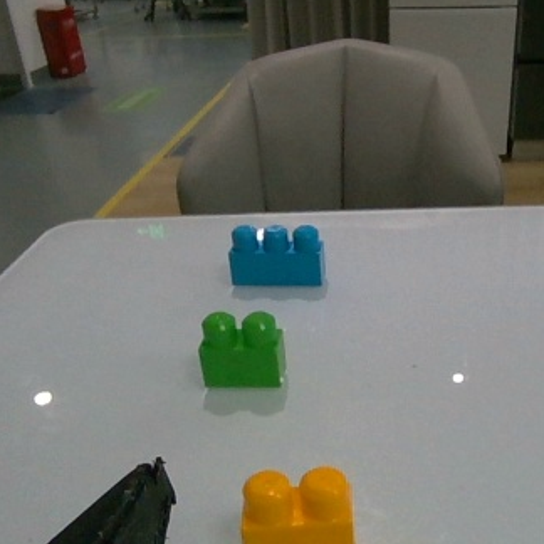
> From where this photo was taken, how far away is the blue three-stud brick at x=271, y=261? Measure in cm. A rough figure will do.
roughly 70 centimetres
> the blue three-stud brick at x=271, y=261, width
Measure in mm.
roughly 62 millimetres
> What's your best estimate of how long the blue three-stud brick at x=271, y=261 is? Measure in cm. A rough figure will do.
roughly 10 centimetres
